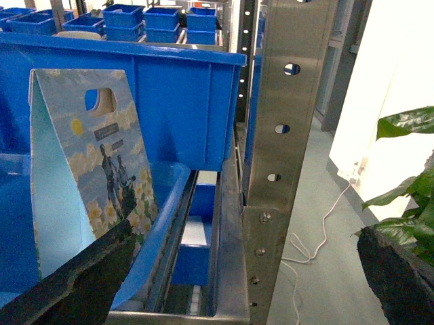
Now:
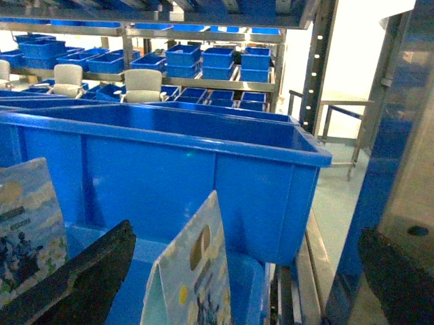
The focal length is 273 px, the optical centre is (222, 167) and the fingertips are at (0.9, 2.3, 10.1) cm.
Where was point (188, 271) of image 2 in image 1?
[83, 110]
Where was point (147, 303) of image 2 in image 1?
[35, 123]
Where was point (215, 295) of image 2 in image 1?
[129, 164]
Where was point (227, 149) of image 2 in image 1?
[144, 52]
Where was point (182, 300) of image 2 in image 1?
[76, 131]
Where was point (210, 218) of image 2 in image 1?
[115, 86]
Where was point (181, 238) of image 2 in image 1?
[70, 74]
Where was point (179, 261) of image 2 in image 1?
[68, 91]
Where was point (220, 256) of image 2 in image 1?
[132, 132]
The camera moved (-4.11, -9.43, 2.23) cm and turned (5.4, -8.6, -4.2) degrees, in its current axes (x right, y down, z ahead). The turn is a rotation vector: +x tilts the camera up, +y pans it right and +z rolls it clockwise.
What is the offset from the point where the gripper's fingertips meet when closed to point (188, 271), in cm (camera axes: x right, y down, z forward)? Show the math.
In image 1: (83, 110)
Lens distortion: small
With the camera's turn undone = (83, 110) rotated by (-5.4, 8.6, 4.2) degrees = (136, 131)
Disparity in y = 131 − 271 = -140 px
Pixels from centre = 131 − 167 = -36 px
Depth = (focal length × move down − pixels from centre × move ahead) / disparity = (273 × (-9.43) − (-36) × 2.23) / (-140) = (-2574.39 − (-80.28)) / (-140) = -2494.11 / (-140) = 17.8 cm
Right of the camera = (x − centre x) × depth / focal length = (188 − 222) × 17.8 / 273 = -2.2 cm
Down from the camera = (y − centre y) × depth / focal length = (271 − 167) × 17.8 / 273 = 6.8 cm
Offset = (right, down, depth) − fingertips = (-2.2, 6.8, 17.8) − (0.9, 2.3, 10.1) = (-3.1, 4.5, 7.7) cm
Would the fingertips close on that exact spot? no
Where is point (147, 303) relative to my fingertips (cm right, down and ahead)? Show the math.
In image 1: (35, 123)
Lens distortion: small
With the camera's turn undone = (35, 123) rotated by (-5.4, 8.6, 4.2) degrees = (94, 141)
Disparity in y = 141 − 303 = -162 px
Pixels from centre = 141 − 167 = -26 px
Depth = (focal length × move down − pixels from centre × move ahead) / disparity = (273 × (-9.43) − (-26) × 2.23) / (-162) = (-2574.39 − (-57.98)) / (-162) = -2516.41 / (-162) = 15.5 cm
Right of the camera ≈ -4.3 cm
Down from the camera ≈ 7.9 cm
Offset = (right, down, depth) − fingertips = (-4.3, 7.9, 15.5) − (0.9, 2.3, 10.1) = (-5.2, 5.6, 5.4) cm
Would the fingertips close on that exact spot? no
